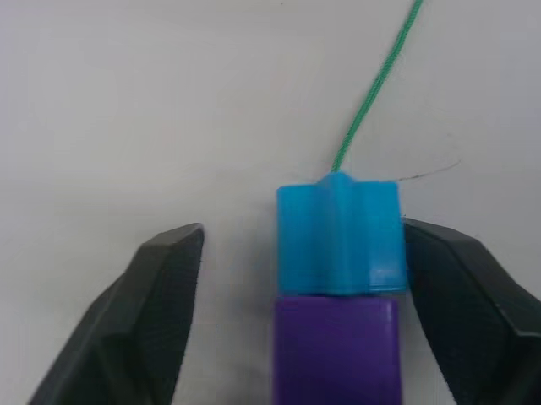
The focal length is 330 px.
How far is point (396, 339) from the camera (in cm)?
7.0
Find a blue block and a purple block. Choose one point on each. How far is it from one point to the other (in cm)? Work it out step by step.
Blue block: pixel (341, 231), depth ≈ 7.6 cm
Purple block: pixel (336, 358), depth ≈ 7.0 cm
Gap in the image plane ≈ 2.7 cm
Depth gap = 7.6 - 7.0 = 0.6 cm
Distance = √(gap in the image plane² + depth gap²) = √(2.7² + 0.6²) = 2.8 cm
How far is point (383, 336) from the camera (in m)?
0.07
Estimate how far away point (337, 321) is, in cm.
7.2
